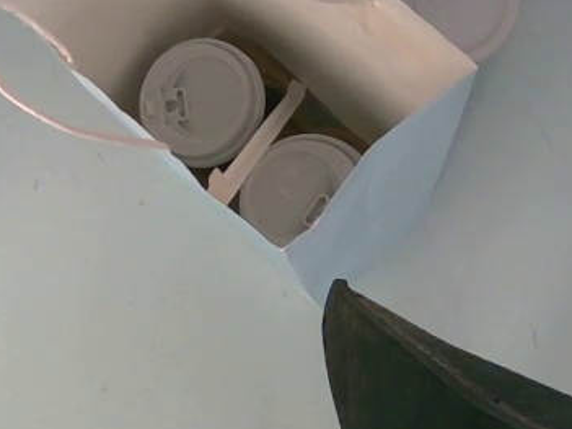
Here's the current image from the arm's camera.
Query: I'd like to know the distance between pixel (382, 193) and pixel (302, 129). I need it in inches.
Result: Approximately 6.4 inches
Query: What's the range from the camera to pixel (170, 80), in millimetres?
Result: Approximately 498 millimetres
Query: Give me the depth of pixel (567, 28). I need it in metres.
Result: Approximately 0.595 metres
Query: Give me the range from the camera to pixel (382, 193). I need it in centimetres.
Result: Approximately 39.3 centimetres
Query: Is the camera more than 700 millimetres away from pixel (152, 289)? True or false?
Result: False
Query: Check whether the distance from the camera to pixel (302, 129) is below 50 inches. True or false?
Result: True
